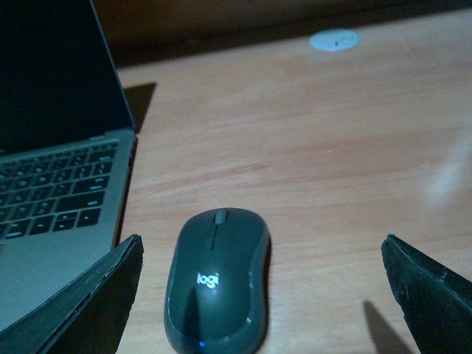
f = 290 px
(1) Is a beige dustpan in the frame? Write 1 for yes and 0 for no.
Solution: 0
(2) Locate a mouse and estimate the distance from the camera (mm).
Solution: (216, 276), 165 millimeters
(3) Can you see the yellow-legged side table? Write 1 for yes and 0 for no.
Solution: 0
